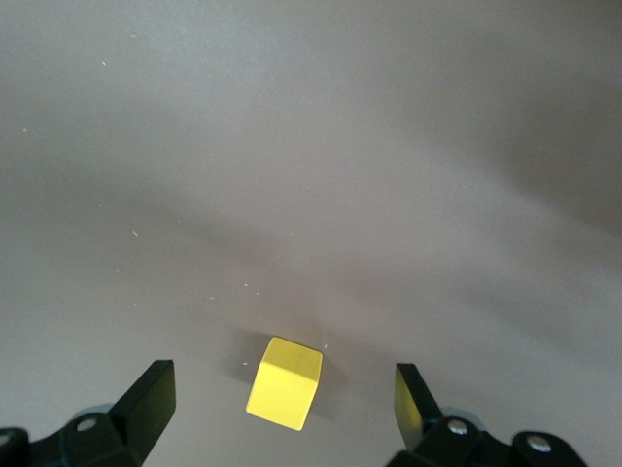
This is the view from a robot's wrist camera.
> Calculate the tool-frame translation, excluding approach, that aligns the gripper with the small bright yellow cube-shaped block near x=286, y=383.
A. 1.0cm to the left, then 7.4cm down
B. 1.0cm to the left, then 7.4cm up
A
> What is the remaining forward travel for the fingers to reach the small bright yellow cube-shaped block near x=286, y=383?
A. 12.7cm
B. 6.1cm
A
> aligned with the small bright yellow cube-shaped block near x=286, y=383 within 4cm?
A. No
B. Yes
A
